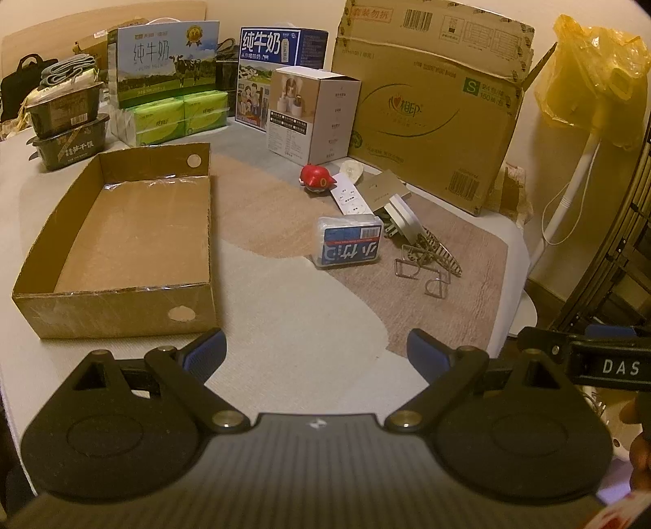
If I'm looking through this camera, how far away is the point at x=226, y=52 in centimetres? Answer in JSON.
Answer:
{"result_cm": 136.3}
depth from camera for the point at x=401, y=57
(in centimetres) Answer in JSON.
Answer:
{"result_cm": 47.2}
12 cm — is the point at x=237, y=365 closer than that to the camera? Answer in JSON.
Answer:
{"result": false}
